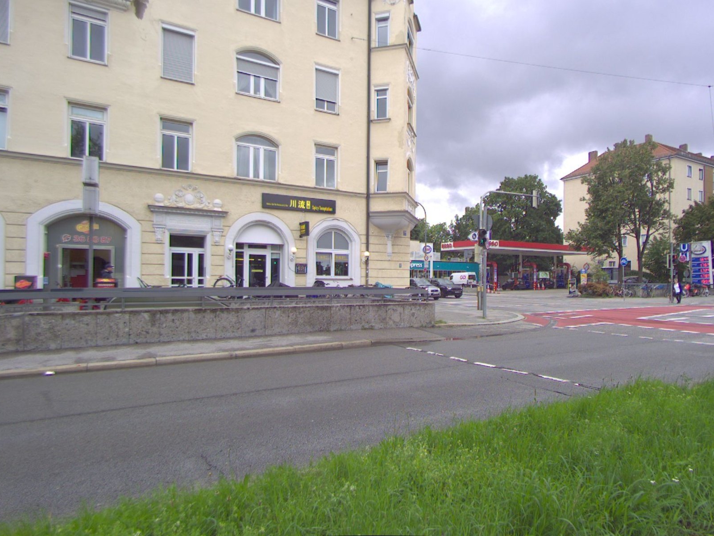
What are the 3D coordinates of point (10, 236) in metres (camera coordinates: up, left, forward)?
(1.02, 11.66, 15.39)

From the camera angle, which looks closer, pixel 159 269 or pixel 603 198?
pixel 159 269

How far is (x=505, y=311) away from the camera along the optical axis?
17.2 metres

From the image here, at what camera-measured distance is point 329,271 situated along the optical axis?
2103cm

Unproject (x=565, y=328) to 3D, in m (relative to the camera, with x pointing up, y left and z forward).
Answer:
(-1.77, -6.32, 13.05)

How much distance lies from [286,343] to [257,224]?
35.7 feet

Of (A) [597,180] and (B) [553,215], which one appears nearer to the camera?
(A) [597,180]

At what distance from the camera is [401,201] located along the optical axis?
70.2ft

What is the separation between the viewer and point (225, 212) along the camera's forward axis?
18655 mm

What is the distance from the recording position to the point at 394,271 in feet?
74.1

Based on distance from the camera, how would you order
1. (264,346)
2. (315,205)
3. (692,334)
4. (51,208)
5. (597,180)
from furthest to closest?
(597,180) → (315,205) → (51,208) → (692,334) → (264,346)

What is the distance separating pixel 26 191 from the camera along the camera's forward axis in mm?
15598

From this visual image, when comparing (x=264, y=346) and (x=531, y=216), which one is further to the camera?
(x=531, y=216)

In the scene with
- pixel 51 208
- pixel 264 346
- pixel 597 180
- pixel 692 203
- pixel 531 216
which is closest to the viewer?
pixel 264 346

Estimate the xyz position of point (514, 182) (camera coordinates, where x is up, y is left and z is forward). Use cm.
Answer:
(1410, -2693, 7383)

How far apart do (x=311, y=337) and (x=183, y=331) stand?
9.31 feet

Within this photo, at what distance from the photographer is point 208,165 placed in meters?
18.4

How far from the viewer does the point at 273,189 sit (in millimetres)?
19673

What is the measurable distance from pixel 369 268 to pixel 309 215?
4.01 m

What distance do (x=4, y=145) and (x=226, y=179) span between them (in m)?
7.20

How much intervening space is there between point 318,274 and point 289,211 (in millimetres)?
3107

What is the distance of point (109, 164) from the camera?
54.8 ft

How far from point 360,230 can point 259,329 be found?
1161 centimetres
